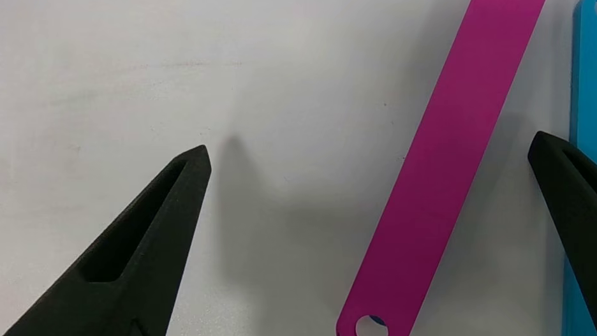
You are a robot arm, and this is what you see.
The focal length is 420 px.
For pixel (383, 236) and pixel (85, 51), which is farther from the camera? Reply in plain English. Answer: Comparing pixel (383, 236) with pixel (85, 51), the object at greater depth is pixel (85, 51).
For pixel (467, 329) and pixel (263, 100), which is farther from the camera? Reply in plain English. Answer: Comparing pixel (467, 329) with pixel (263, 100), the object at greater depth is pixel (263, 100).
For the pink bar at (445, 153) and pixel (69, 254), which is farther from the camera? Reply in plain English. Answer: Comparing the pink bar at (445, 153) with pixel (69, 254), the object at greater depth is pixel (69, 254).
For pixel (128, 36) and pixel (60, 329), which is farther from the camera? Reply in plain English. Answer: Comparing pixel (128, 36) with pixel (60, 329), the object at greater depth is pixel (128, 36).
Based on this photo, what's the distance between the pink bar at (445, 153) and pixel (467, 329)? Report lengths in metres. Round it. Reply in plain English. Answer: From the pink bar at (445, 153) to pixel (467, 329) it is 0.05 meters.
